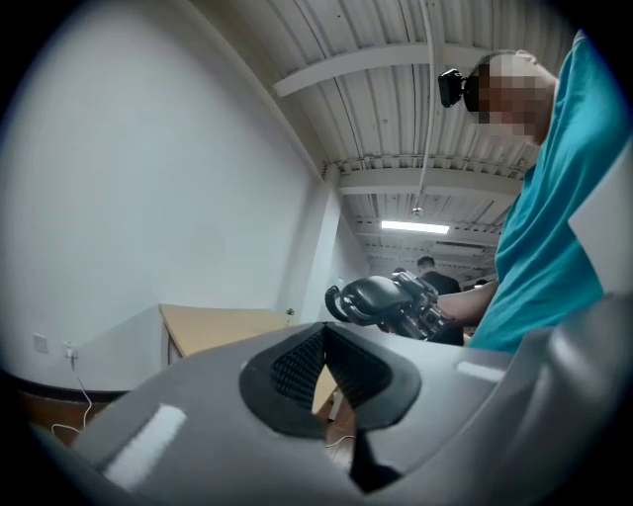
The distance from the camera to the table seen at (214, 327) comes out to 63 cm.
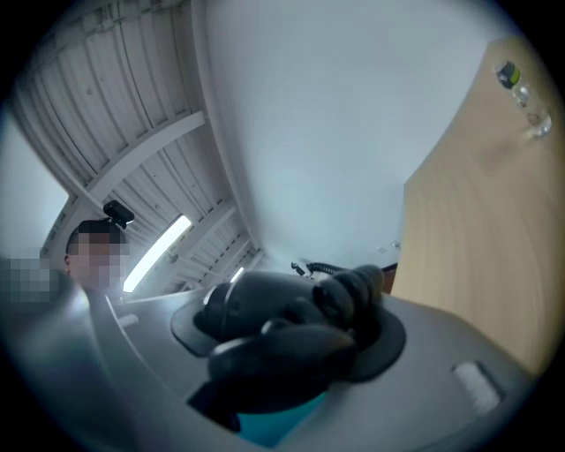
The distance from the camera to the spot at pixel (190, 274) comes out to 252 cm.
